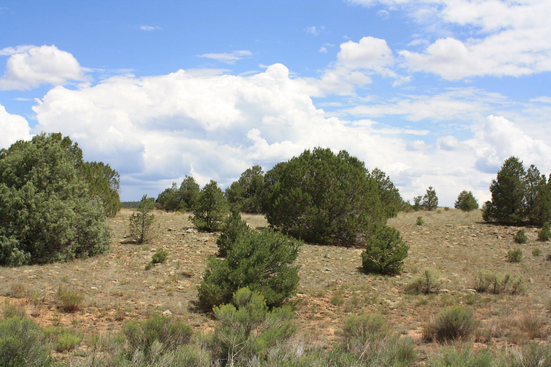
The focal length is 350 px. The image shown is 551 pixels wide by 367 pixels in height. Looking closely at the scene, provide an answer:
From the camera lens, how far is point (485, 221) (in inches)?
971

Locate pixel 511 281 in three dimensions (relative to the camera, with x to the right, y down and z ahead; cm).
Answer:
(746, 311, 1110)

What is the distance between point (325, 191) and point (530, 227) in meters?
14.2

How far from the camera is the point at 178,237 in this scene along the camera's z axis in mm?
16438

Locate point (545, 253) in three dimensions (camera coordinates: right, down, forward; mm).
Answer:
(12966, 3339, 16859)

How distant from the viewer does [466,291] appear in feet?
35.7

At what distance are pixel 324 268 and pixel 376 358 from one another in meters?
8.27

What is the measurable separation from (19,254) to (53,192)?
232 cm

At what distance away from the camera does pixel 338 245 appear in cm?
1809

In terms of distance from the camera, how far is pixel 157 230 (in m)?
17.5

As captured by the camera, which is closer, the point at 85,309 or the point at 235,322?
the point at 235,322

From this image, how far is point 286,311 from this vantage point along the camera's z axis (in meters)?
6.69

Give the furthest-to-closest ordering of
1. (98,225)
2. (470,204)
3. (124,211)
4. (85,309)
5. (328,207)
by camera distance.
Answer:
(470,204) → (124,211) → (328,207) → (98,225) → (85,309)

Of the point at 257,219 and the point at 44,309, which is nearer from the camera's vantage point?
the point at 44,309

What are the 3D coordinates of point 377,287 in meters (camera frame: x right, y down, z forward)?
(3.33, 3.40, 11.45)

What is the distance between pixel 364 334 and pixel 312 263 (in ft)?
25.9

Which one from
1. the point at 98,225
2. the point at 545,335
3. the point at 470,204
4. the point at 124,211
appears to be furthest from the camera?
the point at 470,204

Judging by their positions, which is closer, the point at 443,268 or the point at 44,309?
the point at 44,309

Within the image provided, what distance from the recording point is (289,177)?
746 inches

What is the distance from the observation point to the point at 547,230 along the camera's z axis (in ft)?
63.2

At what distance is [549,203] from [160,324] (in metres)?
24.7

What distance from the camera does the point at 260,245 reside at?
916cm

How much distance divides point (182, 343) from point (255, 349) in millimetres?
1297
